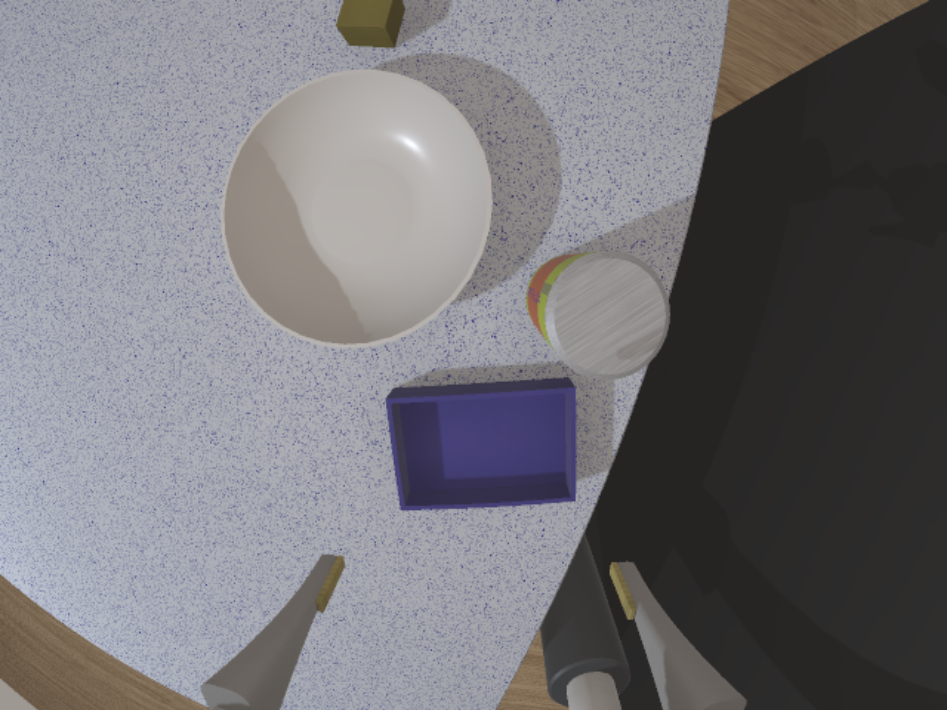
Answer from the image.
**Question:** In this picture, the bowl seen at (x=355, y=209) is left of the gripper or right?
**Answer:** Left

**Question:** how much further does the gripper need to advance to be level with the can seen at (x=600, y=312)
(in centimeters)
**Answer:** 9cm

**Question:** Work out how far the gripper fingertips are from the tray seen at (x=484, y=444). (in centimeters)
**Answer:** 22cm

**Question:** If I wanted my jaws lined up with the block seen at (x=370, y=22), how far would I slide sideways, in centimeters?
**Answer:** Left by 8cm

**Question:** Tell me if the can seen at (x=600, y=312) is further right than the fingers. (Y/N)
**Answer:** Y

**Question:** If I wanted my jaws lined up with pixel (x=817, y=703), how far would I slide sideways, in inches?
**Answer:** Right by 13in

